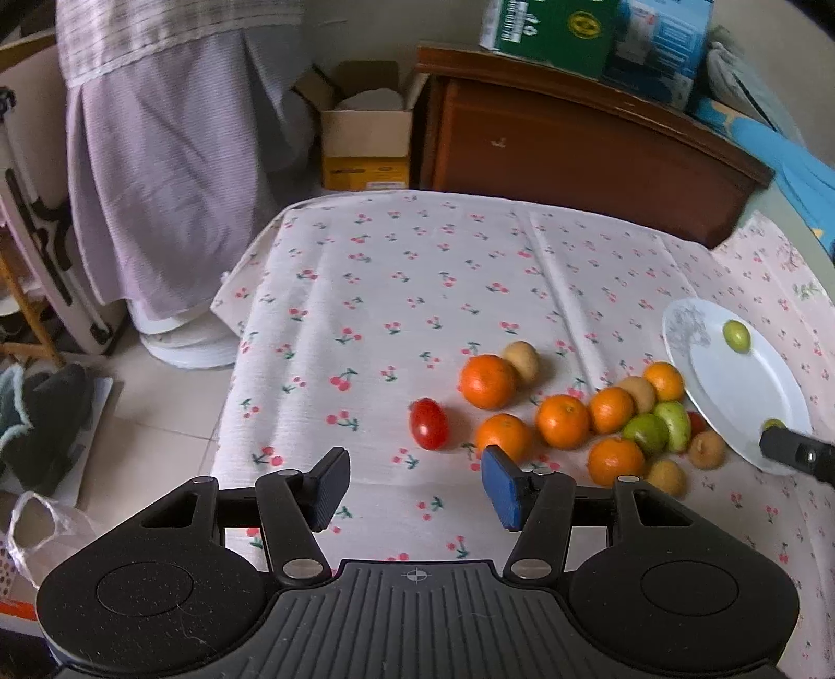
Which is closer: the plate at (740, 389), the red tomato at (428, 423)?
the red tomato
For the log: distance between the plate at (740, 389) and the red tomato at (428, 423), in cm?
29.5 cm
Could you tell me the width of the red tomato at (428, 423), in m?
0.022 m
